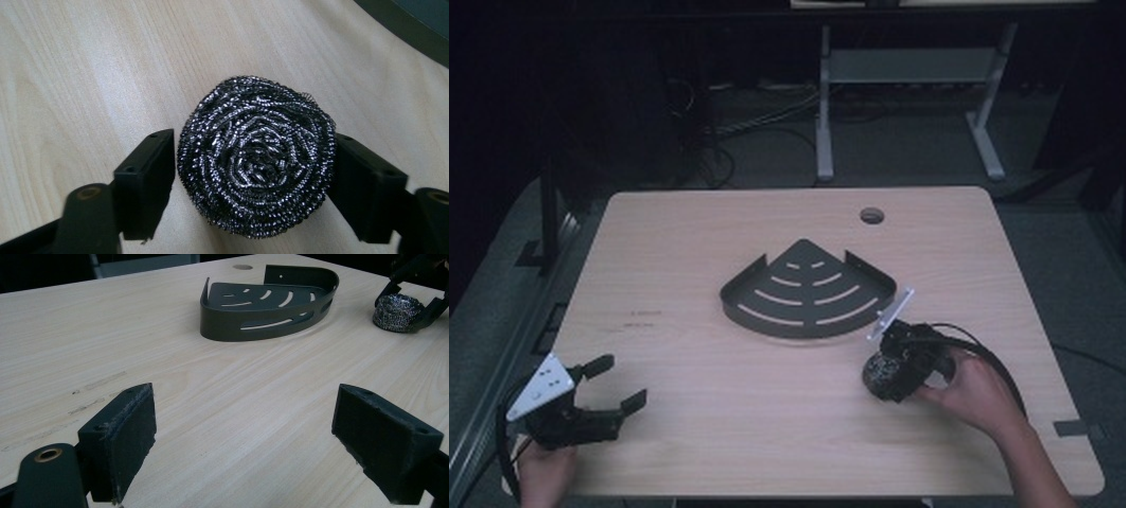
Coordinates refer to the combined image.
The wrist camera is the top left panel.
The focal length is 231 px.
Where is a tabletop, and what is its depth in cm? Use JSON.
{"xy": [80, 79], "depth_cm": 12.1}
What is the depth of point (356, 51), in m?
0.115
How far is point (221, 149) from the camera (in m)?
0.068
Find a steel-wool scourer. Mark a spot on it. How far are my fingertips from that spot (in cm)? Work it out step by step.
Where the fingertips would meet: pixel (242, 140), depth ≈ 11.2 cm
Steel-wool scourer: pixel (257, 159), depth ≈ 6.5 cm
Forward = object depth - fingertip depth = 6.5 - 11.2 = -4.7 cm
Right of the fingertips ≈ 0.1 cm
Down from the fingertips ≈ 0.3 cm
Total distance = √(forward² + right² + down²) = √((-4.7)² + 0.1² + 0.3²) = 4.7 cm
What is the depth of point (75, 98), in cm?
12.1
